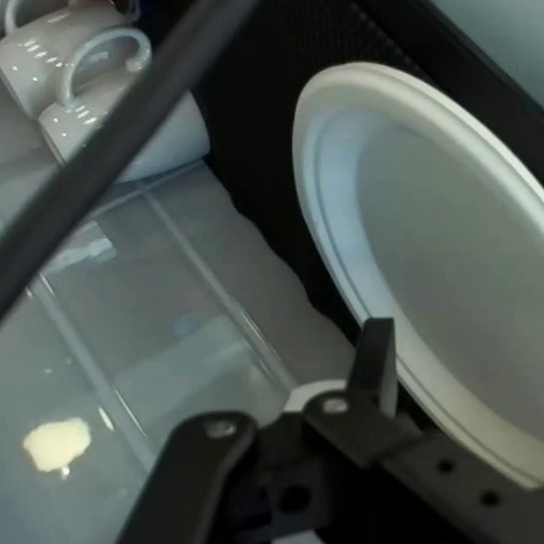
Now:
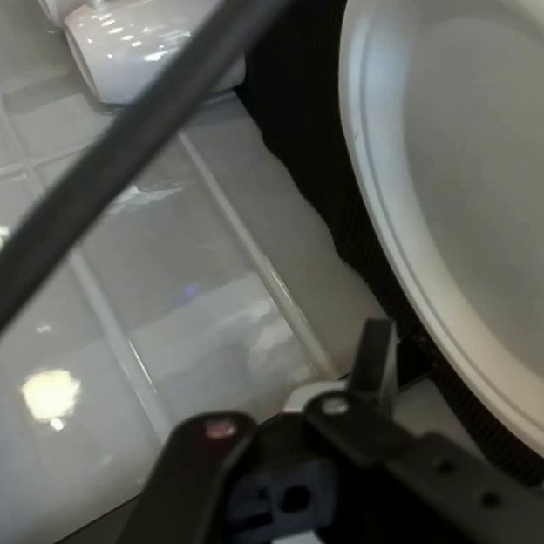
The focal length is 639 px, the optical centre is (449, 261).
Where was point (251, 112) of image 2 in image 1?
[220, 178]
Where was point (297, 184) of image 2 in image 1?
[268, 241]
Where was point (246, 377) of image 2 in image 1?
hidden
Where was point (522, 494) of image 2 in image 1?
on the gripper
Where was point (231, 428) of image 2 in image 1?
on the gripper
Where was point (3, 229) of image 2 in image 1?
out of view
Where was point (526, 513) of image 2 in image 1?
on the gripper
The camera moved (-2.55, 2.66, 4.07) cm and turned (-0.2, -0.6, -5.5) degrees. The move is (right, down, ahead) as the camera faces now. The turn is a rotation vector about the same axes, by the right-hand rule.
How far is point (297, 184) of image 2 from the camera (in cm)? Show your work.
In image 1: (268, 241)
Lens distortion: small
With the camera's turn undone = (268, 241) rotated by (0.2, 0.6, 5.5) degrees = (278, 222)
Parallax in y = 222 − 184 = 38 px
Pixels from centre = 222 − 261 = -39 px
Depth = (focal length × move down − pixels from centre × move ahead) / parallax = (639 × 2.66 − (-39) × 4.07) / 38 = (1699.74 − (-158.73)) / 38 = 1858.47 / 38 = 48.9 cm
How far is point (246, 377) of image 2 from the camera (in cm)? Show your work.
In image 1: hidden, so can't triangulate
Depth ≈ 42.2 cm
